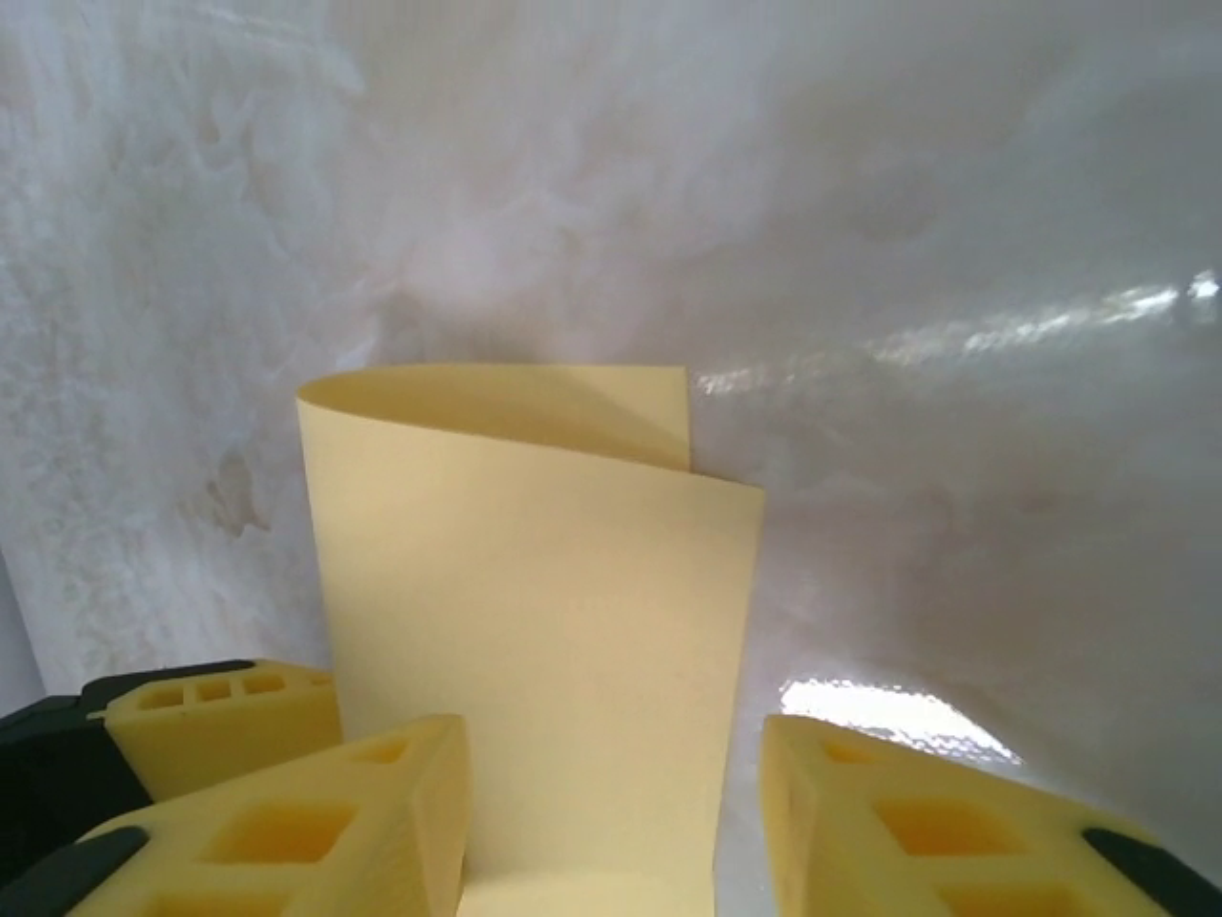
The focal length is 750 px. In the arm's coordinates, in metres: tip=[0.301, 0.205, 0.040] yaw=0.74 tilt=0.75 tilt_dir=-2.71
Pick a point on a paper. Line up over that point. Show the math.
Paper: pixel (537, 577)
Spot straight below the gripper: (751, 657)
Error right in the picture ≈ -0.030 m
Error up in the picture ≈ 0.011 m
Picture right, in the arm's axes = (cos(yaw), sin(yaw)) = (cos(0.74), sin(0.74)) = (0.738, 0.674)
Picture up, in the arm's axes = (-sin(yaw), cos(yaw)) = (-0.674, 0.738)
Move = error right · picture right + error up · picture up = -0.030 · (0.738, 0.674) + 0.011 · (-0.674, 0.738) = (-0.030, -0.012) m
Goal = tip + move = (0.301, 0.205) + (-0.030, -0.012) = (0.271, 0.193) m
Distance to move = √((-0.030)² + (-0.012)²) = 0.032 m
Lined up before moving (within 0.02 m)? 0.032 ≥ 0.02, so no
